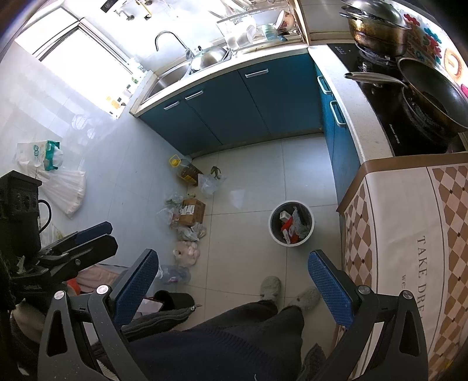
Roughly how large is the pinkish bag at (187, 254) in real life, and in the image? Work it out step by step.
Physical span ≈ 20.9 cm
Edge pixels: (173, 254), (200, 254)
Span in the image = 200 - 173 = 27 px
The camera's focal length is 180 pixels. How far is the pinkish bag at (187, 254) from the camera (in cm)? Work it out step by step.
Depth = focal length * physical span / span in the image = 180 * 20.9 / 27 = 139.3 cm
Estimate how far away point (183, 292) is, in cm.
129.3
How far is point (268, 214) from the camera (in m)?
1.242
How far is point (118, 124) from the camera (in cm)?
99.2
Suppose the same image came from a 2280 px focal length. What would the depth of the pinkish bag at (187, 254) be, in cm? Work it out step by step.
Depth = focal length * physical span / span in the image = 2280 * 20.9 / 27 = 1764.9 cm
